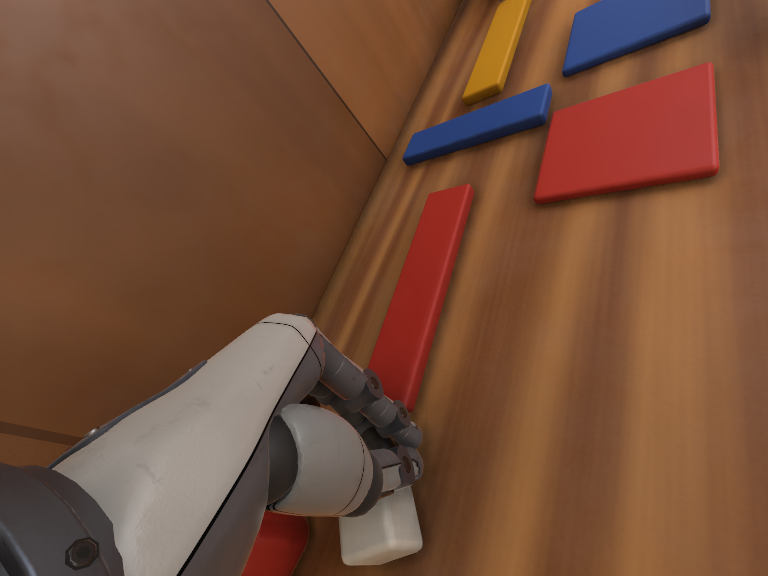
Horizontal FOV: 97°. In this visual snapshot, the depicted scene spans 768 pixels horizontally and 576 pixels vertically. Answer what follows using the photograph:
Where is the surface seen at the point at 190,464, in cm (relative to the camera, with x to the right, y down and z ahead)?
(-3.8, 3.5, 6.7)

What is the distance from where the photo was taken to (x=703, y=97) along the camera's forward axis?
192 mm

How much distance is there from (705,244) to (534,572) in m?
0.165

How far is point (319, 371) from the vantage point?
0.406ft

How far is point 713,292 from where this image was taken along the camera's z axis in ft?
0.489

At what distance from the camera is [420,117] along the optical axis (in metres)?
0.404

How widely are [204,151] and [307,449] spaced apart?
0.234 meters

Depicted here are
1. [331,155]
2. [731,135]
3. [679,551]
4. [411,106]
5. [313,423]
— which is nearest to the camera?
[313,423]

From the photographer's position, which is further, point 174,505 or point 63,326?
point 63,326

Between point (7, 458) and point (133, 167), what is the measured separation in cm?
17.0

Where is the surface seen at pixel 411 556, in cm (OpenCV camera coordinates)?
(1.3, 13.0, 16.4)

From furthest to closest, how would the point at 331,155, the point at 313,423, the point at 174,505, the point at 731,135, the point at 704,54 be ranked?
1. the point at 331,155
2. the point at 704,54
3. the point at 731,135
4. the point at 313,423
5. the point at 174,505

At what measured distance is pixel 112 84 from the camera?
20.3 centimetres

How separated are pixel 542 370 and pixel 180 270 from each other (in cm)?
23.4

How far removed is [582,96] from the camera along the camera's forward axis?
0.859ft

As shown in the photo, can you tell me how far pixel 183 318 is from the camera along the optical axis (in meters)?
0.232

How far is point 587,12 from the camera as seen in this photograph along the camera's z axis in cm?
30.3

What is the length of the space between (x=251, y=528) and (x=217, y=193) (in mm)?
234

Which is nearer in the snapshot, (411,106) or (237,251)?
(237,251)

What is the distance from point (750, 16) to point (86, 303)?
1.439 ft

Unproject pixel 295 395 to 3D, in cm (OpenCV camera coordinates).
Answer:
(-2.8, 3.4, 10.6)

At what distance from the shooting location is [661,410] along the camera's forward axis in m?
0.138
